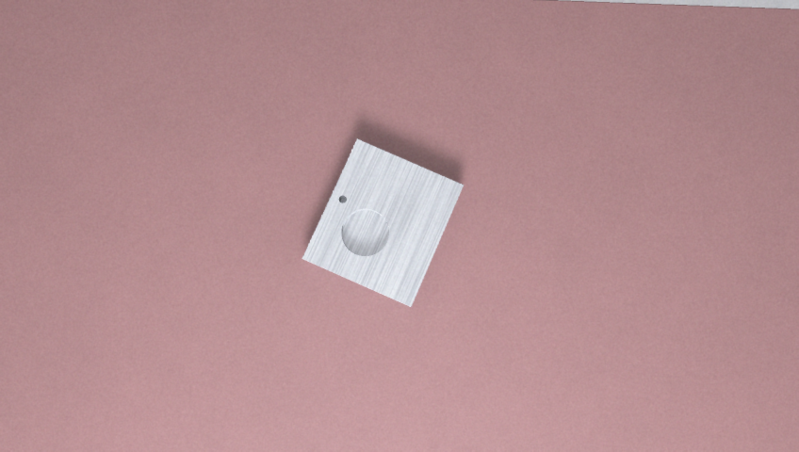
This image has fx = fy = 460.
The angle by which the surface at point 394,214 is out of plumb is 90 deg.
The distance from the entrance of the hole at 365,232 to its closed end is 0.3 inches.
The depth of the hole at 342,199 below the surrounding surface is 0.4 inches.
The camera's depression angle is 84 deg.
